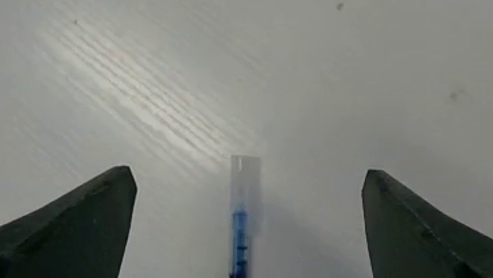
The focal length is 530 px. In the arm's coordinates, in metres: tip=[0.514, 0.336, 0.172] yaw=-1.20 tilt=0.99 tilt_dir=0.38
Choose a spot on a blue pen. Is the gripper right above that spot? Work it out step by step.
Blue pen: pixel (244, 166)
Going straight down, the gripper lands at: (261, 178)
Gap right in the picture ≈ -0.010 m
Gap up in the picture ≈ 0.006 m
Picture right, in the arm's axes = (cos(yaw), sin(yaw)) = (cos(-1.20), sin(-1.20)) = (0.362, -0.932)
Picture up, in the arm's axes = (-sin(yaw), cos(yaw)) = (0.932, 0.362)
Move = gap right × picture right + gap up × picture up = -0.010 × (0.362, -0.932) + 0.006 × (0.932, 0.362) = (0.002, 0.011) m
Goal = tip + move = (0.514, 0.336) + (0.002, 0.011) = (0.516, 0.347) m
Distance to move = √(0.002² + 0.011²) = 0.011 m
Lined up (within 0.02 m)? 0.011 < 0.02, so yes
